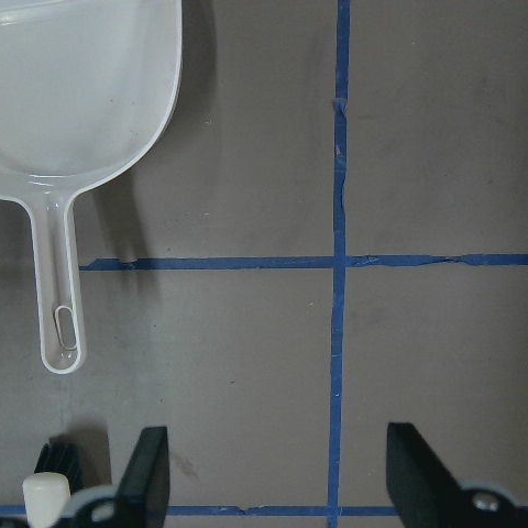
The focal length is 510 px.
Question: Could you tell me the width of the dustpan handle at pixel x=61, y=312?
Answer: 31 mm

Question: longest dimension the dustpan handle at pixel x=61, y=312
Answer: 129 mm

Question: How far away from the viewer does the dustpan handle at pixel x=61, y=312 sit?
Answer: 367 mm

